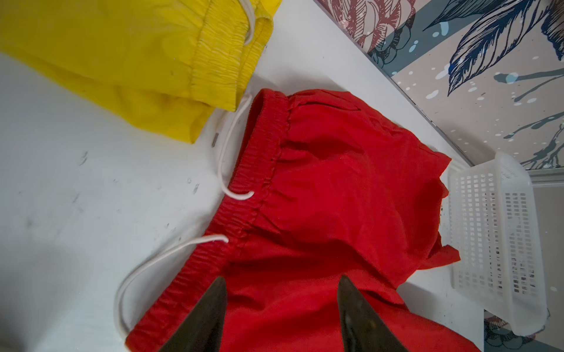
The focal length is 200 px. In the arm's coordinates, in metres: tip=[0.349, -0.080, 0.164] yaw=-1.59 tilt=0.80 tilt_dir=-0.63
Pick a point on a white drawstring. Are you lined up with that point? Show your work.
White drawstring: pixel (122, 328)
Spot straight below the gripper: (213, 242)
Gap right in the image: about -0.072 m
Gap up in the image: about -0.066 m
Image right, in the arm's axes = (cos(yaw), sin(yaw)) = (cos(-1.59), sin(-1.59)) = (-0.019, -1.000)
Image up, in the arm's axes = (-sin(yaw), cos(yaw)) = (1.000, -0.019)
Move = gap right * image right + gap up * image up = -0.072 * (-0.019, -1.000) + (-0.066) * (1.000, -0.019) = (-0.065, 0.073) m
New position = tip + move = (0.349, -0.080) + (-0.065, 0.073) = (0.284, -0.007) m
Distance to move = sqrt((-0.065)^2 + 0.073^2) = 0.098 m
Lined up (within 0.02 m)? 0.098 >= 0.02, so no
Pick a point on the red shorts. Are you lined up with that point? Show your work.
Red shorts: pixel (341, 211)
Spot straight below the gripper: (213, 242)
Gap right in the image: about 0.179 m
Gap up in the image: about 0.027 m
Image right, in the arm's axes = (cos(yaw), sin(yaw)) = (cos(-1.59), sin(-1.59)) = (-0.019, -1.000)
Image up, in the arm's axes = (-sin(yaw), cos(yaw)) = (1.000, -0.019)
Move = gap right * image right + gap up * image up = 0.179 * (-0.019, -1.000) + 0.027 * (1.000, -0.019) = (0.024, -0.180) m
New position = tip + move = (0.349, -0.080) + (0.024, -0.180) = (0.373, -0.260) m
Distance to move = sqrt(0.024^2 + (-0.180)^2) = 0.182 m
Lined up (within 0.02 m)? 0.182 >= 0.02, so no
